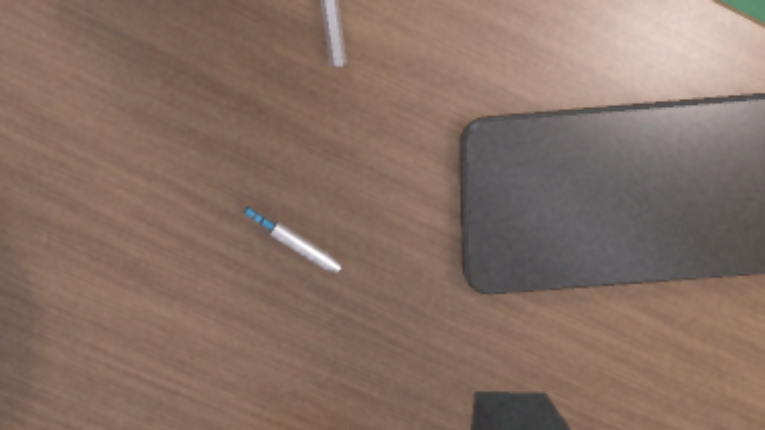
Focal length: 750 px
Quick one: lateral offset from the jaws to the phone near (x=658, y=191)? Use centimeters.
16.5 cm to the right
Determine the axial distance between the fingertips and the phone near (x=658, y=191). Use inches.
6.3 in
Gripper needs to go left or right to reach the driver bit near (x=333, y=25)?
right
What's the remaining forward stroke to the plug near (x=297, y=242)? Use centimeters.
16.5 cm
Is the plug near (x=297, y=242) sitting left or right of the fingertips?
right
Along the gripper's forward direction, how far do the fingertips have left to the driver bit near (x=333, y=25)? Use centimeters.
16.5 cm
